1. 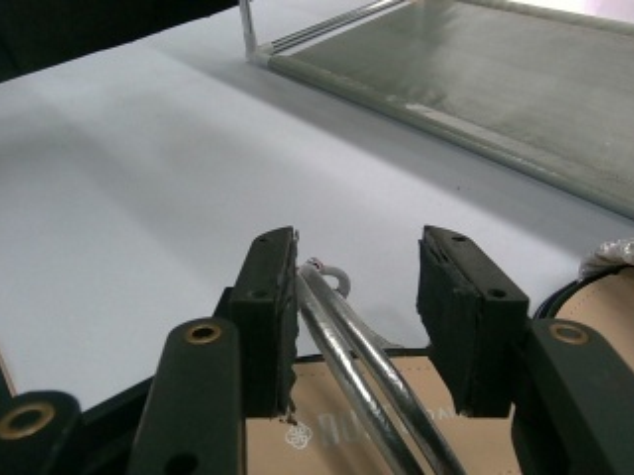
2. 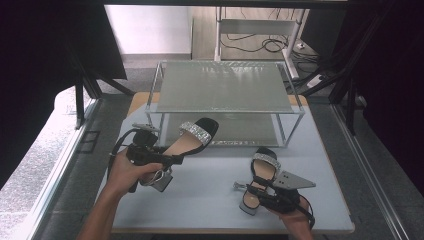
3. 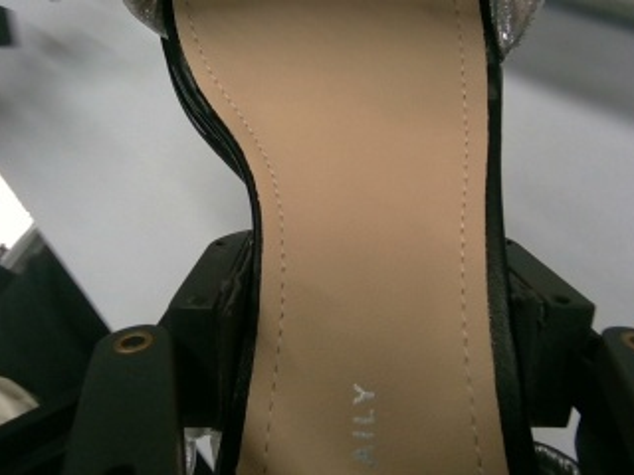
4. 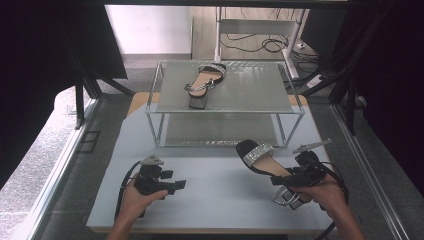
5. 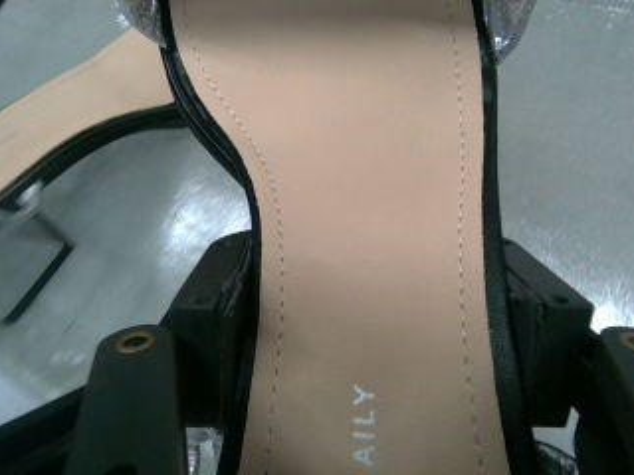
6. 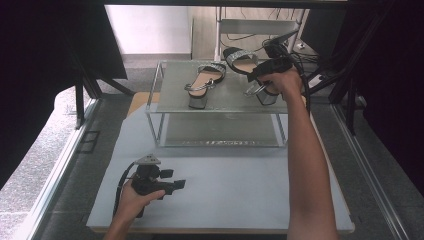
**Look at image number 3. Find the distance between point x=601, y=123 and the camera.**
18.9 centimeters.

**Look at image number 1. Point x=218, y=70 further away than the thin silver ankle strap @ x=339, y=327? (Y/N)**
Y.

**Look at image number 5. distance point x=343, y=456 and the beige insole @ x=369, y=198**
4.3 centimeters.

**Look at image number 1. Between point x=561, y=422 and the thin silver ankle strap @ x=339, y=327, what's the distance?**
4.7 centimeters.

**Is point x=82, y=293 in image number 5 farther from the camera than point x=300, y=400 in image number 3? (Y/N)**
Y.

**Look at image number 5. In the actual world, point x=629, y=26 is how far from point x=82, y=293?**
53.7 centimeters.

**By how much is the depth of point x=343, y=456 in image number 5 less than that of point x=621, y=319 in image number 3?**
10.0 centimeters.

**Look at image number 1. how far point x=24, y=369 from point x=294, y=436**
15.5 centimeters.

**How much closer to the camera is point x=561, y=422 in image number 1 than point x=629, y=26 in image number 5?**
28.6 centimeters.

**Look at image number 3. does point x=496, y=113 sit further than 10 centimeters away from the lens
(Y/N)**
N.

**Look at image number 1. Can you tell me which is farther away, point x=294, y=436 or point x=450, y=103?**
Point x=450, y=103.

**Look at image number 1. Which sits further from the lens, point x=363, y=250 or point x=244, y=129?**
Point x=244, y=129.

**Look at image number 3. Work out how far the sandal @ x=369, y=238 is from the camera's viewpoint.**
7.5 centimeters.

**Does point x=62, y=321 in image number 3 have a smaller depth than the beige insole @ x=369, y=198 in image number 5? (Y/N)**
N.

